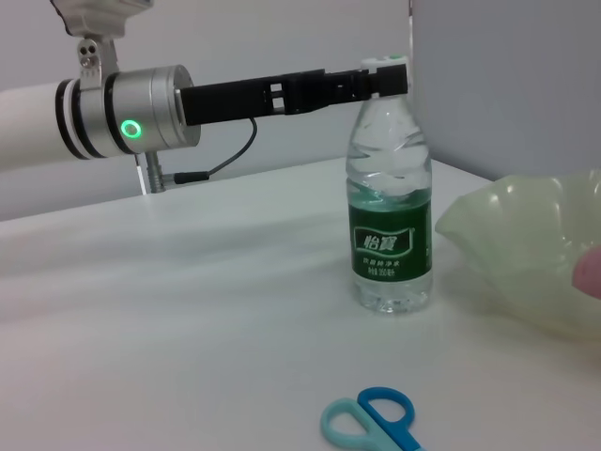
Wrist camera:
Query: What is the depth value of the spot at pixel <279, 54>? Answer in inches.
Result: approximately 30in
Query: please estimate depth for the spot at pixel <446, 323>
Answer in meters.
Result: approximately 0.40m
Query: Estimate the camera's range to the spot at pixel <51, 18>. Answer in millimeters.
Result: approximately 663mm
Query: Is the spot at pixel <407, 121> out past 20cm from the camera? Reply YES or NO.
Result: YES
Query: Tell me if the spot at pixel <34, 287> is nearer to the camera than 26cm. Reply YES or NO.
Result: NO
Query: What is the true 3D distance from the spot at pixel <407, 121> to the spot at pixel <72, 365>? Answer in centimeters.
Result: approximately 28cm
